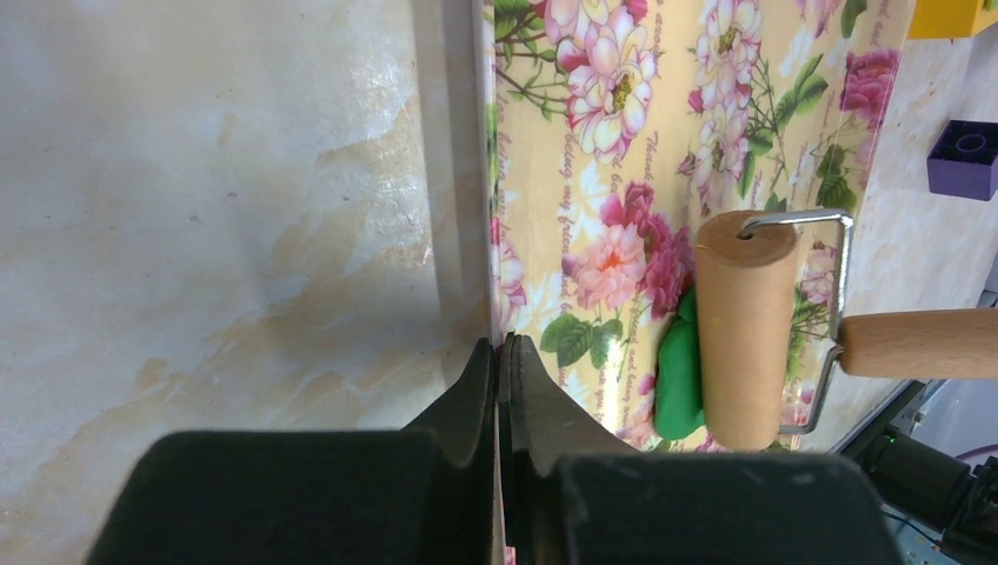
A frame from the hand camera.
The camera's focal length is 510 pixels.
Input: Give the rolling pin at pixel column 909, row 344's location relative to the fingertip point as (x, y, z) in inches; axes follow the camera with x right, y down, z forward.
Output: 5.4, 0.1, 0.8
